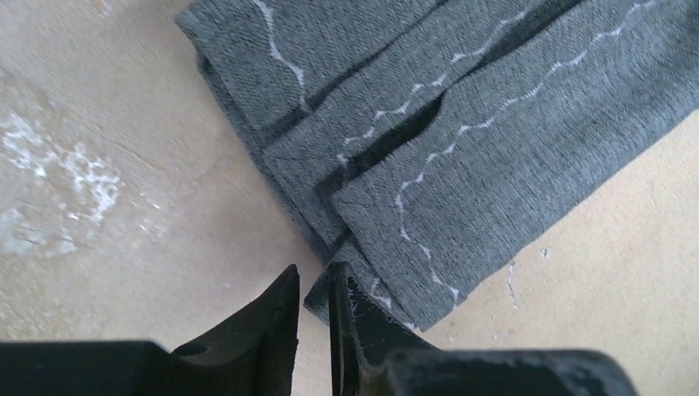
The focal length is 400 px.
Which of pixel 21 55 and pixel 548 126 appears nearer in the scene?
pixel 21 55

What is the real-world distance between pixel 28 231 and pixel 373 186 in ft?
0.41

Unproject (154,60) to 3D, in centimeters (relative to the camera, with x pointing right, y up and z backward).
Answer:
(-6.6, 4.6, -13.2)

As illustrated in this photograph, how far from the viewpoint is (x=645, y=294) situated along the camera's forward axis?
0.819 feet

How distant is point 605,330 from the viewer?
0.25 meters

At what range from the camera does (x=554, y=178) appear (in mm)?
170

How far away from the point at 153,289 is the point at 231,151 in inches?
2.51

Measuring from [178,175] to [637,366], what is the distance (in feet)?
1.03

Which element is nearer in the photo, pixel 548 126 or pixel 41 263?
pixel 41 263

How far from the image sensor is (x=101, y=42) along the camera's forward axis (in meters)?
0.13

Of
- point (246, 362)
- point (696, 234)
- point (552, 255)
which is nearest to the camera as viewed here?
point (246, 362)

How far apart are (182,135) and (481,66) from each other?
0.384 feet

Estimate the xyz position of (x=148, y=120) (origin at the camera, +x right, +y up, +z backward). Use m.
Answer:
(-0.070, 0.027, -0.137)

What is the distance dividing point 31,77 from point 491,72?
0.16 m

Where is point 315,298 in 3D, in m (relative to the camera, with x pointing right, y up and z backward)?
(-0.014, -0.042, -0.163)

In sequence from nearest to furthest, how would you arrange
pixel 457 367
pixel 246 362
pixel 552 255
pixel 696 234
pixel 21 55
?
pixel 457 367, pixel 246 362, pixel 21 55, pixel 552 255, pixel 696 234

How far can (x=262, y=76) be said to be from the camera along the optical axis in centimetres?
13.2

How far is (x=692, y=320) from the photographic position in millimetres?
273

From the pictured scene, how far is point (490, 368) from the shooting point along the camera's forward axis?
0.110 feet

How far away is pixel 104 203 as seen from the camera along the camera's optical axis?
0.460 ft

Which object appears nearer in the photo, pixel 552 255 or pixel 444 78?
pixel 444 78

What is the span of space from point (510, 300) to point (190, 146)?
0.18 metres

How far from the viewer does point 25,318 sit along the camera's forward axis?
0.14 meters
